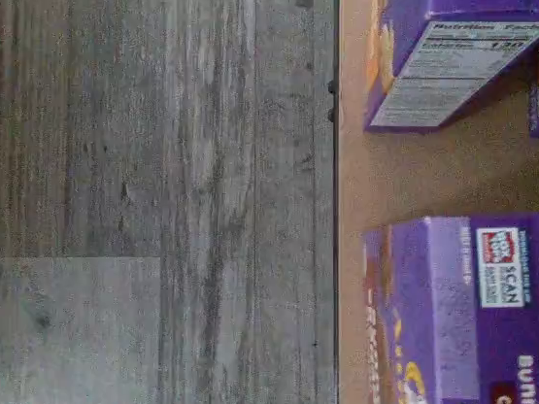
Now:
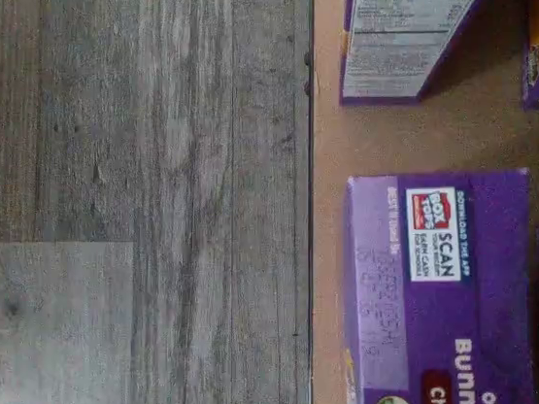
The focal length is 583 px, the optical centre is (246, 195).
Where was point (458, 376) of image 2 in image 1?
[521, 386]
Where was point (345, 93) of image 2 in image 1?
[373, 123]
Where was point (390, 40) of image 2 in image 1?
[431, 84]
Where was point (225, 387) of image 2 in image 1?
[249, 394]
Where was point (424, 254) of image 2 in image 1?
[493, 284]
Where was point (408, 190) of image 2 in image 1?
[479, 229]
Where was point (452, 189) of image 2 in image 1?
[515, 229]
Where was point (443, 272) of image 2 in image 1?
[508, 299]
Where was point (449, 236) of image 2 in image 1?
[513, 269]
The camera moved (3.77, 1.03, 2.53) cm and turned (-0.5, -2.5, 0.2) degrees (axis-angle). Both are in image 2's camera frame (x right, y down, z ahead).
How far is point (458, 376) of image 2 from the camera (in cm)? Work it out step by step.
In image 1: (521, 386)
Lens distortion: small
Without the rotation = (521, 386) rotated by (0.5, 2.5, -0.2) degrees = (553, 383)
Disparity in x = 553 - 458 = 95 px
Pixels from centre = 553 - 246 = 307 px
Depth = (focal length · move right - pixels from centre · move ahead) / disparity = (583 · 3.77 - 307 · 2.53) / 95 = (2197.91 - 776.71) / 95 = 1421.2 / 95 = 15.0 cm
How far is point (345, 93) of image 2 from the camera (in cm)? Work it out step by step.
In image 1: (373, 123)
Lens distortion: small
Without the rotation = (373, 123) rotated by (0.5, 2.5, -0.2) degrees = (400, 117)
Disparity in x = 400 - 345 = 55 px
Pixels from centre = 400 - 246 = 154 px
Depth = (focal length · move right - pixels from centre · move ahead) / disparity = (583 · 3.77 - 154 · 2.53) / 55 = (2197.91 - 389.62) / 55 = 1808.29 / 55 = 32.9 cm
